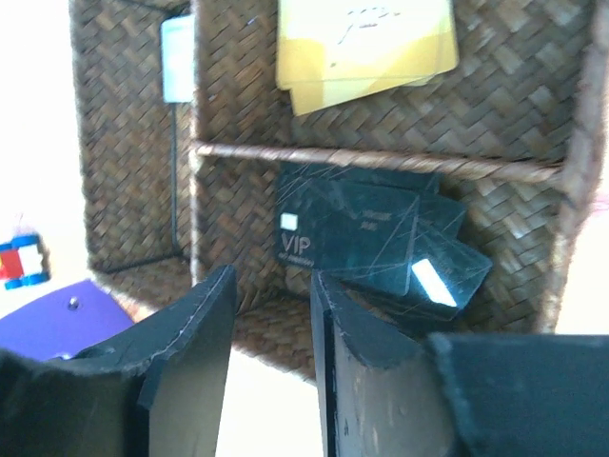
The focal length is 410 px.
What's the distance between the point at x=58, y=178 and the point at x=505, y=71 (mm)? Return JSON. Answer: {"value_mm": 432}
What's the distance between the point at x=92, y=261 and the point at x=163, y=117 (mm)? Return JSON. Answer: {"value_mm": 114}
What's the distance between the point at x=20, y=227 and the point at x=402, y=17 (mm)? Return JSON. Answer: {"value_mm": 529}
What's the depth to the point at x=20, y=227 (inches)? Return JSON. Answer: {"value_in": 19.9}
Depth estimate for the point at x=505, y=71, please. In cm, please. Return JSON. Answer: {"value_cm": 18.5}
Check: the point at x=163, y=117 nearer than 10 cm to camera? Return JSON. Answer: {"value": false}
